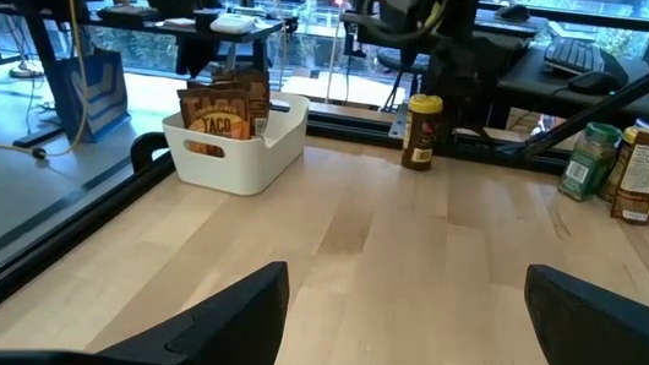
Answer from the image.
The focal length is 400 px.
From the camera, how far is the green lid (cm)? Round it. Answer: 54 cm
For this image, determine the depth of the green-lidded jar at [593, 158]. Answer in cm. Round it. Answer: 55 cm
open gripper how much for the green-lidded jar at [593, 158] (cm)? Round it. Answer: 5 cm
What is the length of the green-lidded jar at [593, 158] at its widest or tallest, whichever is longer (cm)? Round it. Answer: 11 cm
